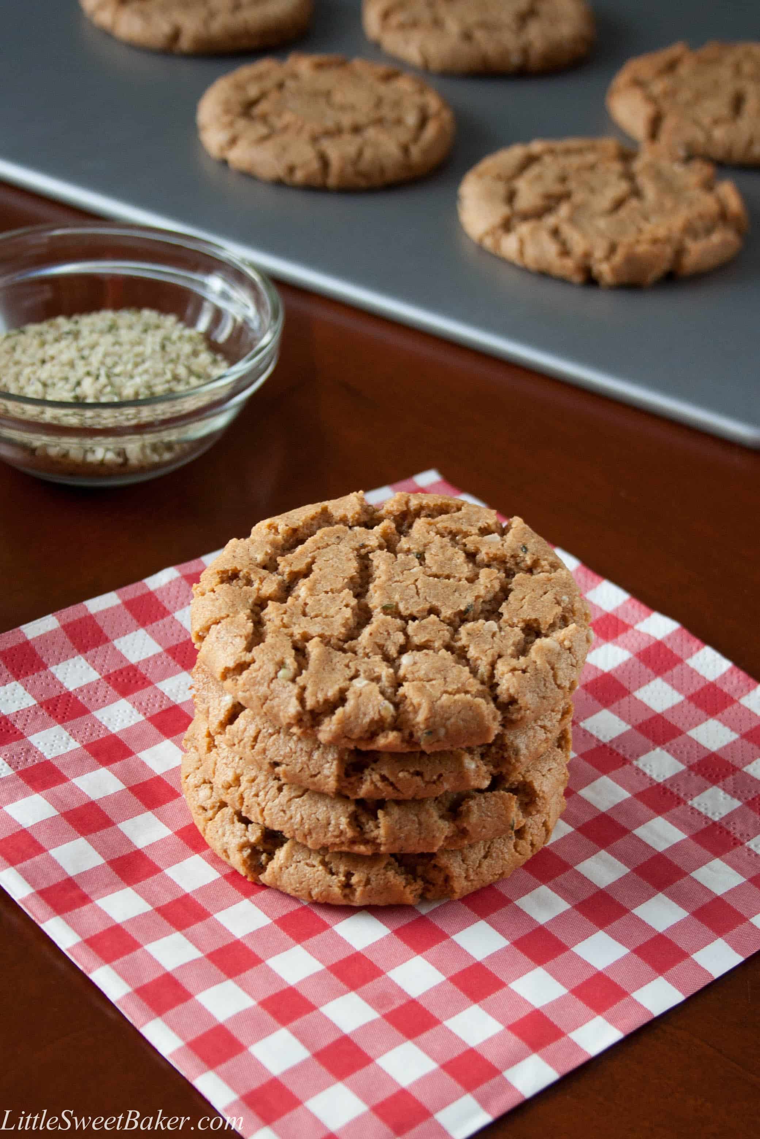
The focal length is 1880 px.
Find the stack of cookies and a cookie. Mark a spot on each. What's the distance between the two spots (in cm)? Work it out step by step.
Stack of cookies: at (384, 698), depth ≈ 32.8 cm
Cookie: at (393, 623), depth ≈ 34.4 cm
Gap across the image ≈ 1.3 cm
Depth gap = 34.4 - 32.8 = 1.6 cm
Distance = sqrt(gap across the image^2 + depth gap^2) = sqrt(1.3^2 + 1.6^2) = 2.1 cm
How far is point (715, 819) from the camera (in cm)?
37.1
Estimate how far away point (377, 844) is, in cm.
33.7
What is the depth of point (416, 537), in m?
0.369
